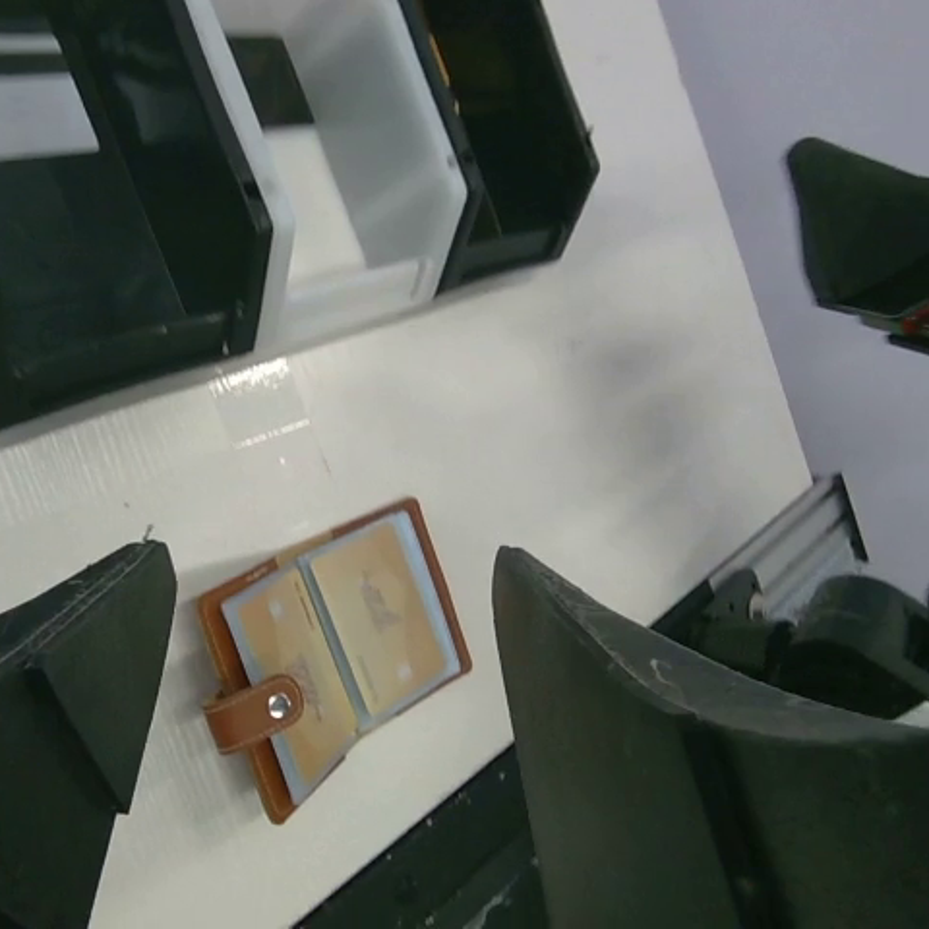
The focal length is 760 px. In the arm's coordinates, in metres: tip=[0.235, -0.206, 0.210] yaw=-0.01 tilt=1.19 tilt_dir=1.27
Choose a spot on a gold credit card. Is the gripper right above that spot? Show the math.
Gold credit card: at (391, 637)
Where the gripper would land: (65, 590)
Offset right in the picture ~ 0.161 m
Offset up in the picture ~ -0.017 m
Picture right, in the arm's axes = (cos(yaw), sin(yaw)) = (cos(-0.01), sin(-0.01)) = (1.000, -0.010)
Picture up, in the arm's axes = (-sin(yaw), cos(yaw)) = (0.010, 1.000)
Move = offset right * picture right + offset up * picture up = 0.161 * (1.000, -0.010) + (-0.017) * (0.010, 1.000) = (0.161, -0.019) m
Target = tip + move = (0.235, -0.206) + (0.161, -0.019) = (0.396, -0.225) m
Length of the move = sqrt(0.161**2 + (-0.019)**2) = 0.162 m
Lined up (within 0.02 m)? 0.162 >= 0.02, so no
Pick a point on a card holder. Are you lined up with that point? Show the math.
Card holder: at (244, 715)
Where the gripper would land: (65, 590)
Offset right in the picture ~ 0.060 m
Offset up in the picture ~ -0.047 m
Picture right, in the arm's axes = (cos(yaw), sin(yaw)) = (cos(-0.01), sin(-0.01)) = (1.000, -0.010)
Picture up, in the arm's axes = (-sin(yaw), cos(yaw)) = (0.010, 1.000)
Move = offset right * picture right + offset up * picture up = 0.060 * (1.000, -0.010) + (-0.047) * (0.010, 1.000) = (0.060, -0.048) m
Target = tip + move = (0.235, -0.206) + (0.060, -0.048) = (0.295, -0.254) m
Length of the move = sqrt(0.060**2 + (-0.048)**2) = 0.077 m
Lined up (within 0.02 m)? 0.077 >= 0.02, so no
